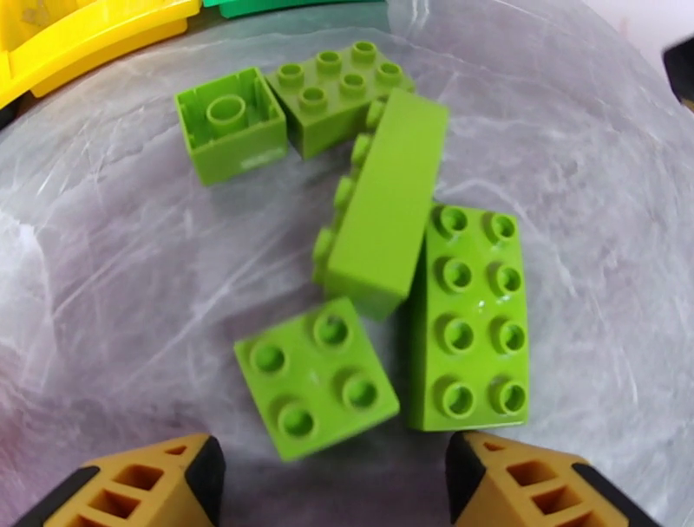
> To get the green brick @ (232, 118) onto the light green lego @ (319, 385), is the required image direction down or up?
down
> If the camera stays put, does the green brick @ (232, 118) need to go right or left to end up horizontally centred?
right
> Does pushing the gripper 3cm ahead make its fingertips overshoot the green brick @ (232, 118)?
no
